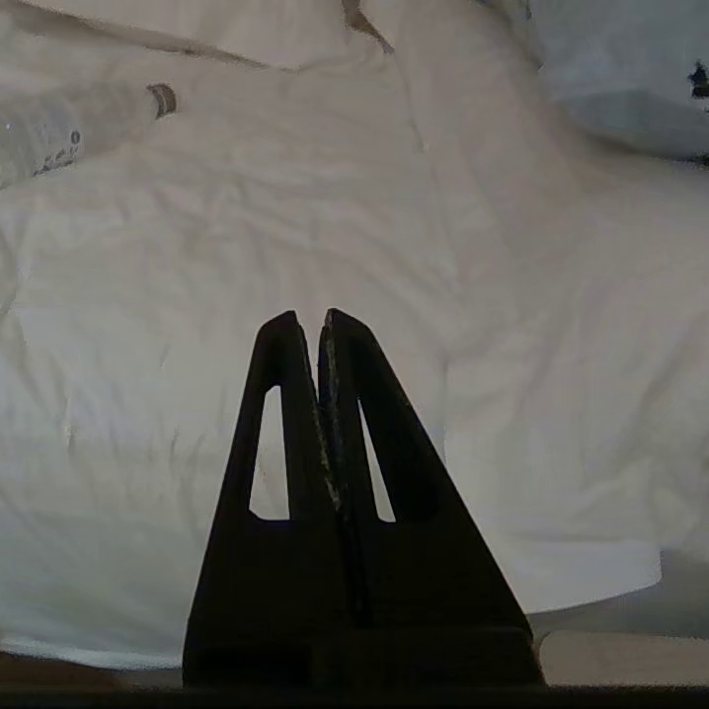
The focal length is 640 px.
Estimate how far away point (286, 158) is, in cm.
56.5
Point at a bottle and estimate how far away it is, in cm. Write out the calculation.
Pixel: (51, 131)
Edge pixels: (52, 89), (68, 165)
Apparent span = √((68 − 52)² + (165 − 89)²) = 78 px
True span ≈ 6.6 cm
Distance from the camera = focal length × true span / apparent span = 640 × 6.6 / 78 = 54.2 cm
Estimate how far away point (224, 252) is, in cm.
44.4
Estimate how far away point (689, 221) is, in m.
0.33
